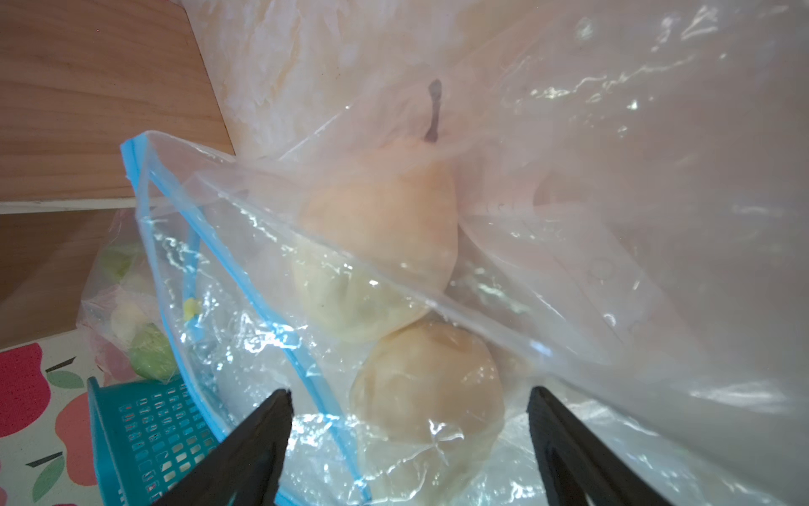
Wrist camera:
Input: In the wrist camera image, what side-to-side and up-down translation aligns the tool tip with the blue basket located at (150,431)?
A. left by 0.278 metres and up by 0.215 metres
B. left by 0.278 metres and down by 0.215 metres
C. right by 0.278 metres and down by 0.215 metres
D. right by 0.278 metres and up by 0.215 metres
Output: B.
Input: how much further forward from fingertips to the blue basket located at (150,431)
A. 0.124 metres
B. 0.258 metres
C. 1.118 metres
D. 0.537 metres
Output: A.
